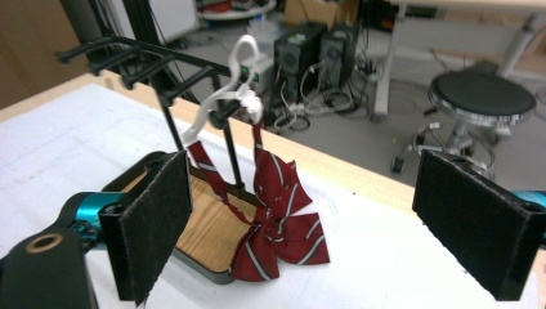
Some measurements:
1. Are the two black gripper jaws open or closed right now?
open
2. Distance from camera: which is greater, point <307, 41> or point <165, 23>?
point <165, 23>
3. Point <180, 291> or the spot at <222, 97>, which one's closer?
spot at <222, 97>
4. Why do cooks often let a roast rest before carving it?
Resting helps the meat hold on to its juices when it is cut.
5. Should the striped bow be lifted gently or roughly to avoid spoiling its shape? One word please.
gently
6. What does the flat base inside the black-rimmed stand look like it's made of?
wood
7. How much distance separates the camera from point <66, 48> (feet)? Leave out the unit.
5.4
